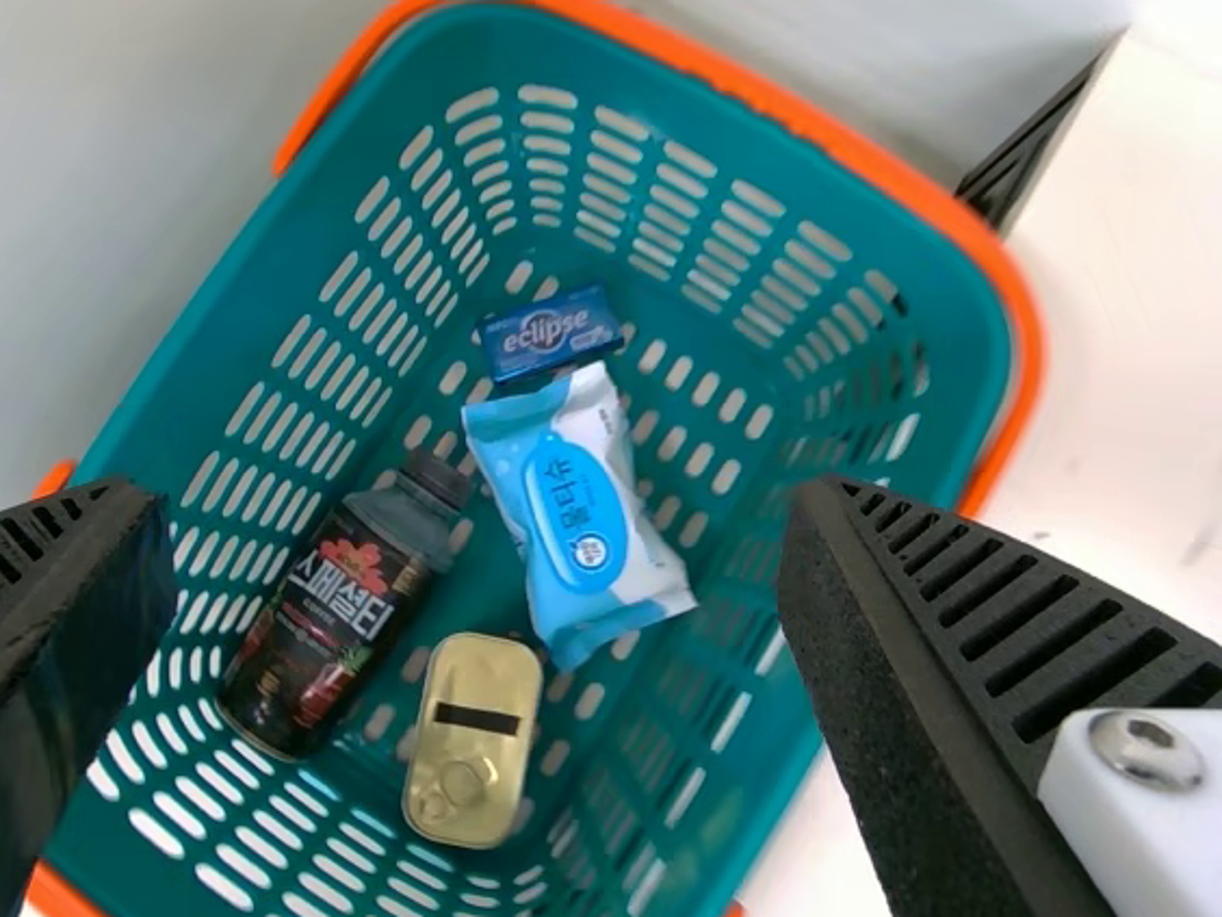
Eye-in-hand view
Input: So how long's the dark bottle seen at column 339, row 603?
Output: 161 mm.
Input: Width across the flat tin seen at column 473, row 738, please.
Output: 59 mm.
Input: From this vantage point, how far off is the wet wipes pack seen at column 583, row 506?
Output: 420 mm.
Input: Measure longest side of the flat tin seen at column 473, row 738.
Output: 101 mm.
